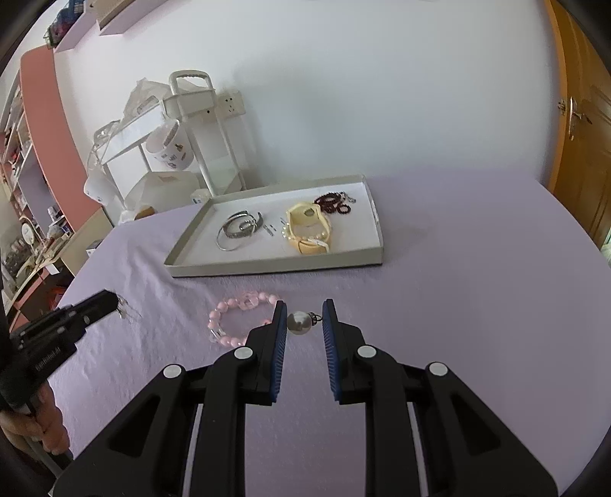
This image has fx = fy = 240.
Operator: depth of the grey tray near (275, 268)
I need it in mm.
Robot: 270 millimetres
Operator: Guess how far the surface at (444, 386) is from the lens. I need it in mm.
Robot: 56 millimetres
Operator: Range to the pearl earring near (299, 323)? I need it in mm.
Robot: 121 millimetres
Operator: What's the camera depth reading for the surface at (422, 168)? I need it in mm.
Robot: 725 millimetres
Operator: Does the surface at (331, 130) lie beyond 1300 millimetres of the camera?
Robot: no
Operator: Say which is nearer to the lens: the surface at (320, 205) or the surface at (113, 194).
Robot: the surface at (320, 205)
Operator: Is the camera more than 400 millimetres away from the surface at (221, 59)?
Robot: yes
